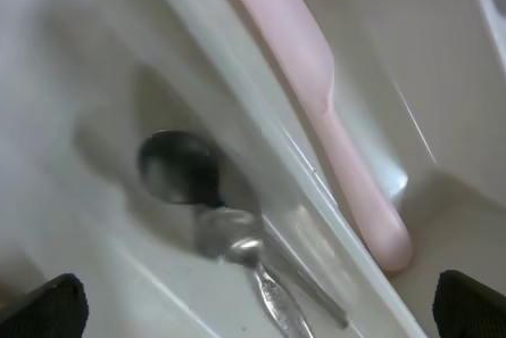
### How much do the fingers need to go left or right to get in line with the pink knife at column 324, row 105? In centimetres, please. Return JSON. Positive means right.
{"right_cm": 2.7}

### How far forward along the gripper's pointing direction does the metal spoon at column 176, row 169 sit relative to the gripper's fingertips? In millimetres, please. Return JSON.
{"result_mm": 56}

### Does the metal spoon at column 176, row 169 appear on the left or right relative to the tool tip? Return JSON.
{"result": "left"}

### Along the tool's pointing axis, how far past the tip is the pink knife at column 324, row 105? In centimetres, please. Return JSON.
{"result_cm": 8.2}

